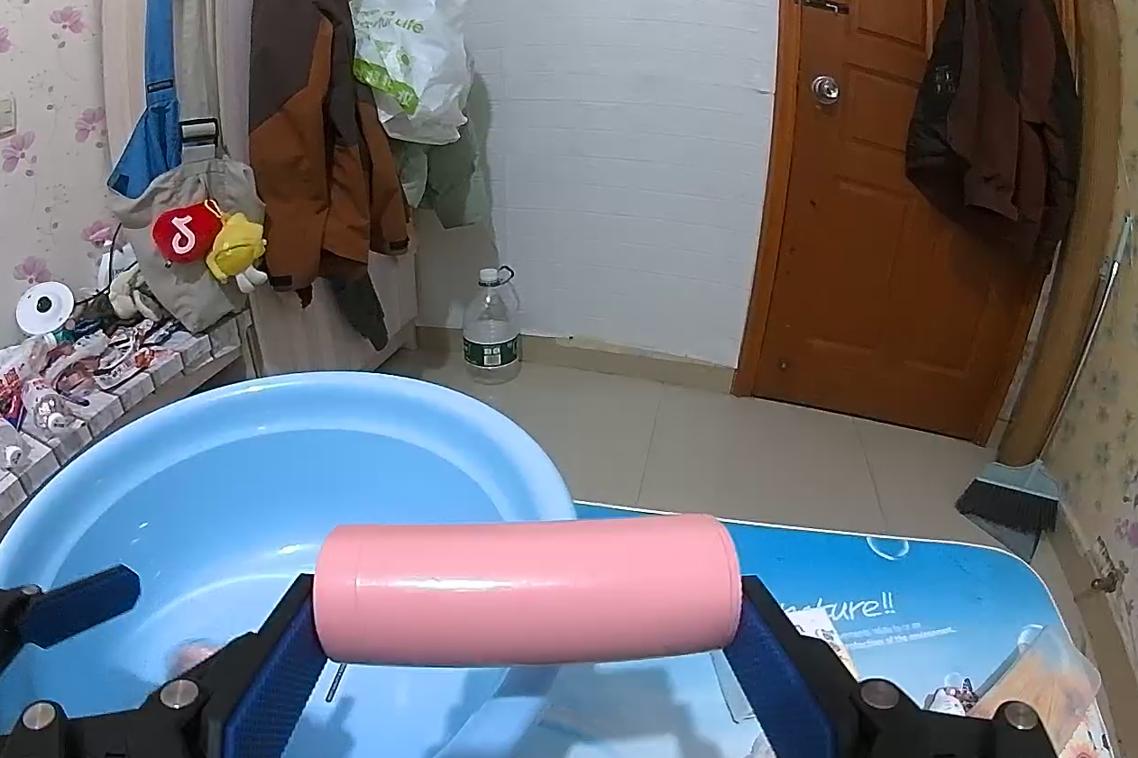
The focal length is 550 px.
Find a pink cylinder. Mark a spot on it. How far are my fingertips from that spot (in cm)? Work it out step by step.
Where the fingertips would meet: at (532, 578), depth ≈ 12.9 cm
Pink cylinder: at (628, 588), depth ≈ 10.1 cm
Forward = object depth - fingertip depth = 10.1 - 12.9 = -2.8 cm
Right of the fingertips ≈ 1.8 cm
Down from the fingertips ≈ -0.6 cm
Total distance = √(forward² + right² + down²) = √((-2.8)² + 1.8² + (-0.6)²) = 3.4 cm
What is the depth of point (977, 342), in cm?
119.1
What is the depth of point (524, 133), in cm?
134.2
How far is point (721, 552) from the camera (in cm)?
10.4
